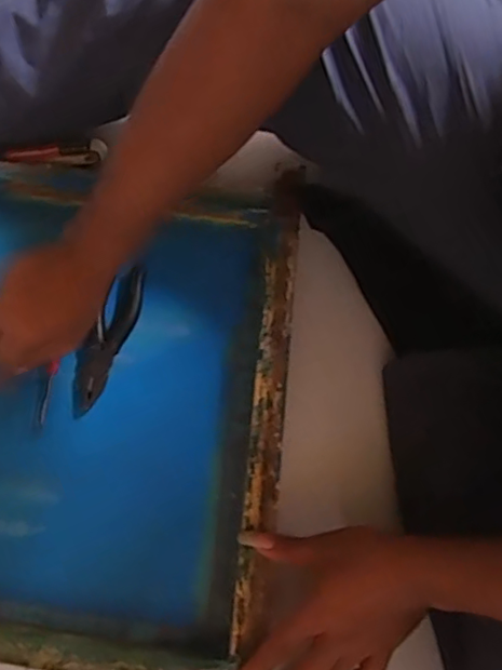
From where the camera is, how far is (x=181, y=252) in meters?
0.616

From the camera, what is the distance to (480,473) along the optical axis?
51.5cm

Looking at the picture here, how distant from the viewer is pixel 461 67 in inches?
19.88

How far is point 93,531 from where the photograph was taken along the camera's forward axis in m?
0.563

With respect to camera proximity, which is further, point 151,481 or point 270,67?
point 151,481

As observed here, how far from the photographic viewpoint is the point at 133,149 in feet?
1.515

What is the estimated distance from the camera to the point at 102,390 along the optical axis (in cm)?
57.9

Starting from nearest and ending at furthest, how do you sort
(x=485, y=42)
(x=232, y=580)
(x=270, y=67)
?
(x=270, y=67) < (x=485, y=42) < (x=232, y=580)

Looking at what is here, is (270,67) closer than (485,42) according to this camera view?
Yes

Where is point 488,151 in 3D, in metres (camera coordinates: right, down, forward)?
(0.180, -0.143, 0.516)

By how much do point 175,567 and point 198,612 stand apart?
41mm

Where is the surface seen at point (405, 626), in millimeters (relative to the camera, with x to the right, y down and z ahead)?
(113, 220, 502)

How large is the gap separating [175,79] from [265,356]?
0.253m

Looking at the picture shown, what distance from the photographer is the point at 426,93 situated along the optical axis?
0.510 metres

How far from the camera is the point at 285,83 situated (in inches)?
17.35

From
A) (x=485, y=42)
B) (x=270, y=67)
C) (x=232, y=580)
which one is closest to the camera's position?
(x=270, y=67)

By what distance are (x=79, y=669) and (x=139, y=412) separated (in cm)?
22.1

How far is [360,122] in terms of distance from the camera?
51.4 centimetres

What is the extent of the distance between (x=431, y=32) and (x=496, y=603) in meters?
0.410

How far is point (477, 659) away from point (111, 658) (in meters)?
0.271

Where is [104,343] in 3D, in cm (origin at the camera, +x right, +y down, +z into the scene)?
(-14.3, 0.8, 58.8)

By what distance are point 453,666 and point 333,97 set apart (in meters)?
0.431
